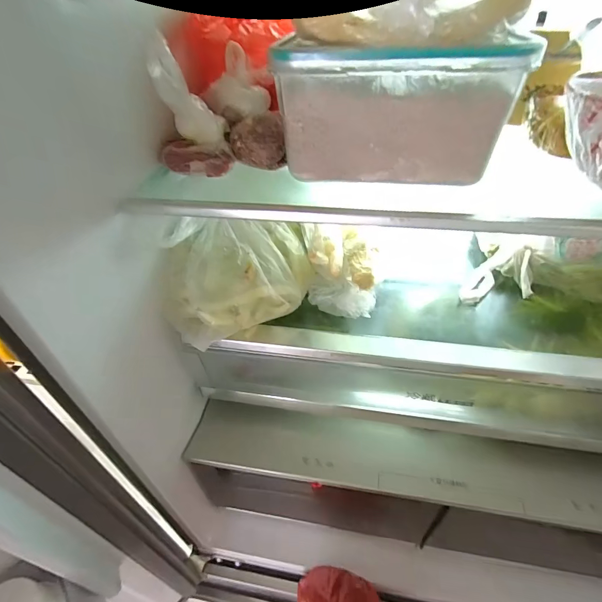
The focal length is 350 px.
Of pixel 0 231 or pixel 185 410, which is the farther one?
pixel 185 410

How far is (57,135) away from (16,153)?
1.63 inches

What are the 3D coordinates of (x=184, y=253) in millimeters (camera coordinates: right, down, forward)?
(-130, -53, 396)

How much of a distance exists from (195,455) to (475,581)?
0.677 meters

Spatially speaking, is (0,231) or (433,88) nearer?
(0,231)

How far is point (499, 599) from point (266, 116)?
38.63 inches

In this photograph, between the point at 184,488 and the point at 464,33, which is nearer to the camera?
the point at 464,33

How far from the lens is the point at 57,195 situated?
0.286 meters

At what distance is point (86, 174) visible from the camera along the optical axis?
0.311 meters

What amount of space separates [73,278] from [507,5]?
1.278ft

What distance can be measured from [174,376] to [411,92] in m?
0.411

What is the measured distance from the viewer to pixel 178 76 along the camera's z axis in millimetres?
301

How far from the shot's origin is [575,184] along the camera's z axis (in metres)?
0.337

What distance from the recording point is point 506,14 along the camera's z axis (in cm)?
24.7

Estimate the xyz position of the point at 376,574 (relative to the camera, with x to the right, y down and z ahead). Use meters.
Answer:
(0.172, 0.623, 0.804)

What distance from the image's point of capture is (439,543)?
588 millimetres

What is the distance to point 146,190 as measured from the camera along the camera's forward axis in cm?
37.1

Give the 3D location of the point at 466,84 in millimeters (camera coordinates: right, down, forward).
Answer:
(121, -157, 257)

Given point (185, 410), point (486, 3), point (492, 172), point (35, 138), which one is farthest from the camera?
point (185, 410)

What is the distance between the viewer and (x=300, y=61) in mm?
268

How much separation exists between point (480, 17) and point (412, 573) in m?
0.988

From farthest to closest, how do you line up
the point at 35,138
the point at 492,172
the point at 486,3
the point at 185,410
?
the point at 185,410 → the point at 492,172 → the point at 35,138 → the point at 486,3

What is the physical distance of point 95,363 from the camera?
0.339 meters
